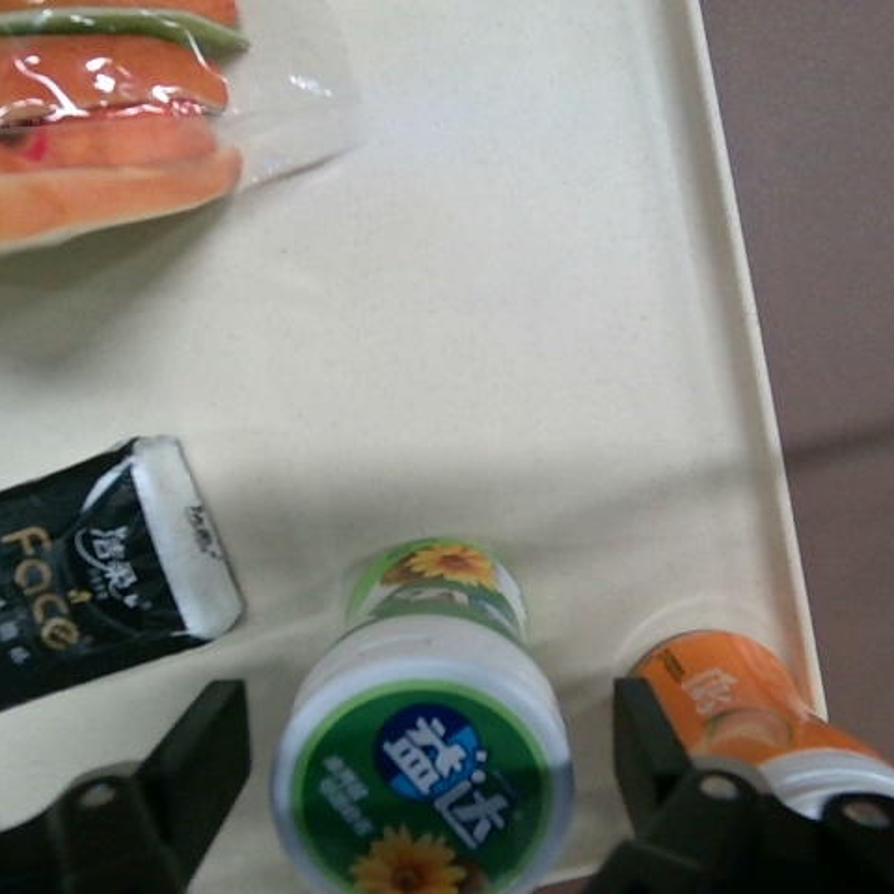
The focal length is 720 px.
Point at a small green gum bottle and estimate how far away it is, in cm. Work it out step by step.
Location: (421, 747)
Edge pixels: (289, 716), (561, 716)
Size in the image = 561 - 289 = 272 px
Physical size ≈ 4.7 cm
Distance from the camera = focal length * physical size / size in the image = 720 * 4.7 / 272 = 12.4 cm
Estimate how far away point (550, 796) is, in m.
0.123
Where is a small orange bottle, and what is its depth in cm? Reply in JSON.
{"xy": [753, 716], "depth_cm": 16.5}
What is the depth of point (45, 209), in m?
0.130
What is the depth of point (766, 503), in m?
0.205
